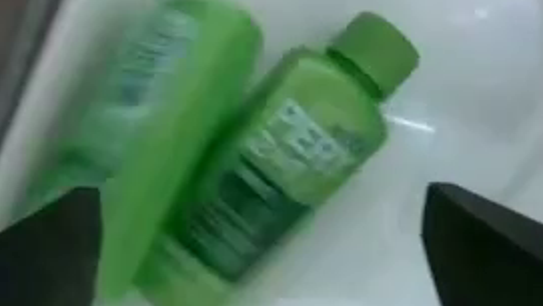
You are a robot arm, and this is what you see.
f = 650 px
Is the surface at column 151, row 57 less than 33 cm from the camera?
yes
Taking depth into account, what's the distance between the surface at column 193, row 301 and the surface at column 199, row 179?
3.3 cm
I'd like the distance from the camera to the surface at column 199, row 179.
17.8 cm
